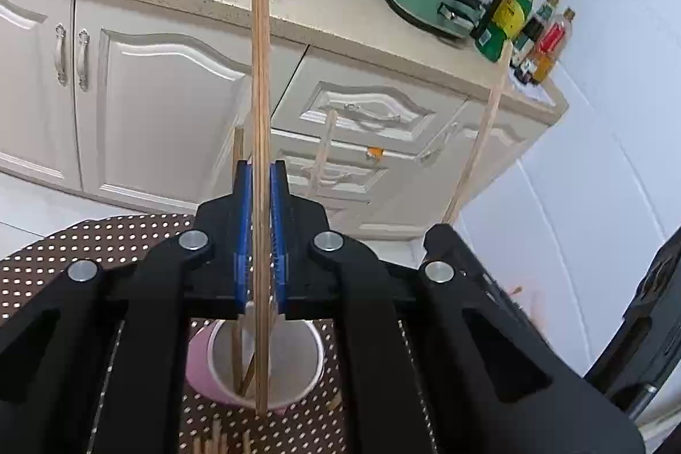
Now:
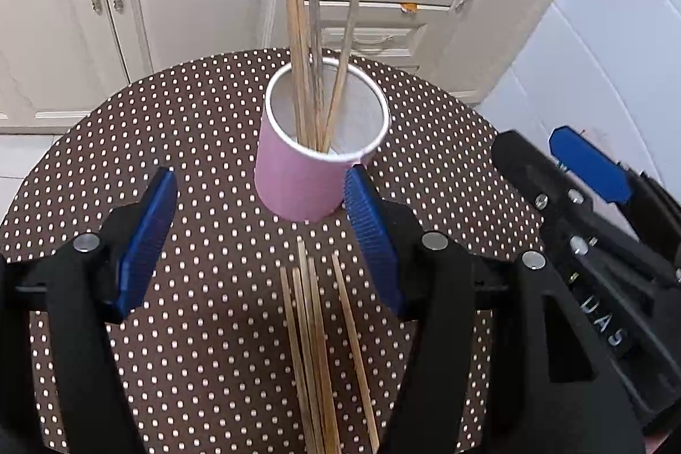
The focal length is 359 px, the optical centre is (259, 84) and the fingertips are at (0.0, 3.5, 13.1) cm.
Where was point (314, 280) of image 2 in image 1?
[224, 450]
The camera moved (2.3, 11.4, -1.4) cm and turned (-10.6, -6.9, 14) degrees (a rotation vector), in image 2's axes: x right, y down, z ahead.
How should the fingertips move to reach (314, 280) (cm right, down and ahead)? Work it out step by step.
In image 1: (224, 450)
Lens distortion: too large to triangulate
Depth by eye ~ 23.6 cm
Right of the camera ~ 4.1 cm
Down from the camera ~ 14.7 cm
From the fingertips = (right, down, depth) - fingertips = (4.1, 14.7, 23.6) - (0.0, 3.5, 13.1) = (4.1, 11.2, 10.5) cm
Between the fingers? no
